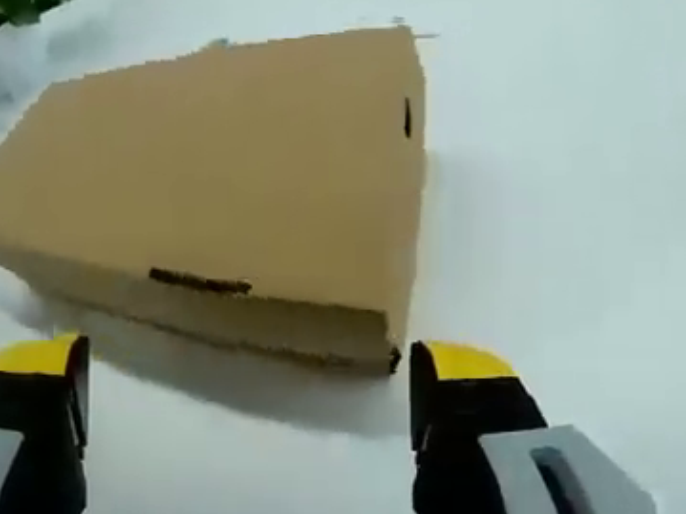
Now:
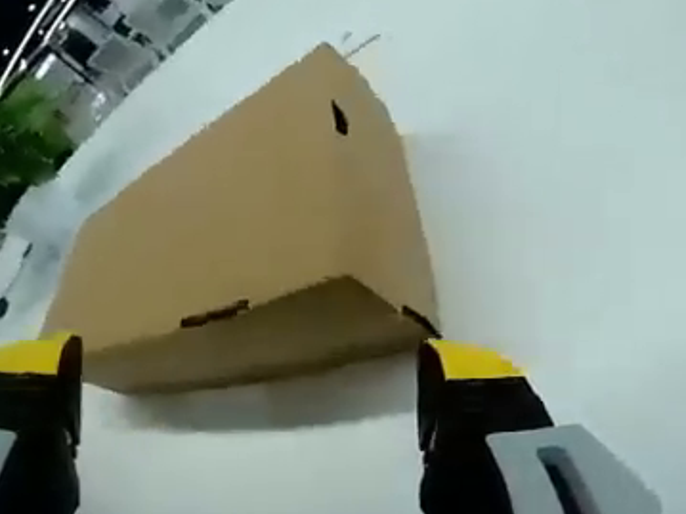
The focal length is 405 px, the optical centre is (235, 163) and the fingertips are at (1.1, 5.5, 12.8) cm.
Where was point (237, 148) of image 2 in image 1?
[271, 91]
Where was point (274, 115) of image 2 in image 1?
[324, 76]
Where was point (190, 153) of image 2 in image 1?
[199, 69]
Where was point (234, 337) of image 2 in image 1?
[198, 306]
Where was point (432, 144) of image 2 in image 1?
[452, 167]
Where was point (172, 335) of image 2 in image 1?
[136, 279]
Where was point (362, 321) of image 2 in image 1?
[344, 340]
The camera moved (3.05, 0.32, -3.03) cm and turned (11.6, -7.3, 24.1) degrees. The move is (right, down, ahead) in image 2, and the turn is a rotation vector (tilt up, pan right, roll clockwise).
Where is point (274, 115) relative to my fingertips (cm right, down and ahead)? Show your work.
In image 1: (324, 76)
Lens distortion: small
Corrected for the turn = (324, 76) rotated by (-11.6, 7.3, -24.1) degrees = (348, 116)
Shift in x = 348 − 274 = 74 px
Pixels from centre = 348 − 235 = 113 px
Depth = (focal length × move right − pixels from centre × move ahead) / shift = (405 × 3.05 − 113 × (-3.03)) / 74 = (1235.25 − (-342.39)) / 74 = 1577.64 / 74 = 21.3 cm
Right of the camera = (x − centre x) × depth / focal length = (274 − 235) × 21.3 / 405 = 2.1 cm
Down from the camera = (y − centre y) × depth / focal length = (115 − 163) × 21.3 / 405 = -2.5 cm
From the fingertips = (right, down, depth) − fingertips = (2.1, -2.5, 21.3) − (1.1, 5.5, 12.8) = (1.0, -8.0, 8.5) cm
Is that point where the fingertips would close? no
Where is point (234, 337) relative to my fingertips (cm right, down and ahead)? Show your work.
In image 1: (198, 306)
Lens distortion: small
Corrected for the turn = (198, 306) rotated by (-11.6, 7.3, -24.1) degrees = (334, 397)
Shift in x = 334 − 234 = 100 px
Pixels from centre = 334 − 235 = 99 px
Depth = (focal length × move right − pixels from centre × move ahead) / shift = (405 × 3.05 − 99 × (-3.03)) / 100 = (1235.25 − (-299.97)) / 100 = 1535.22 / 100 = 15.4 cm
Right of the camera ≈ -0.1 cm
Down from the camera ≈ 7.1 cm
From the fingertips = (right, down, depth) − fingertips = (-0.1, 7.1, 15.4) − (1.1, 5.5, 12.8) = (-1.2, 1.6, 2.6) cm
Is that point where the fingertips would close? no
